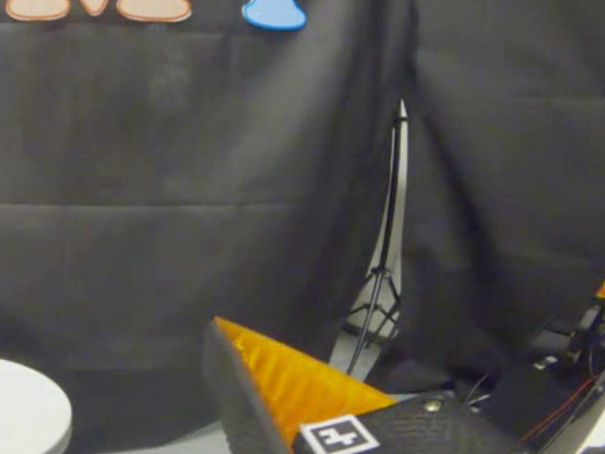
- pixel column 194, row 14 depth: 772 mm.
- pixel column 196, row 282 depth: 881 mm.
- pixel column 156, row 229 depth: 814 mm.
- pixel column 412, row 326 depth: 1143 mm.
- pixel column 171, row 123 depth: 791 mm.
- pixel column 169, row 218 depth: 823 mm.
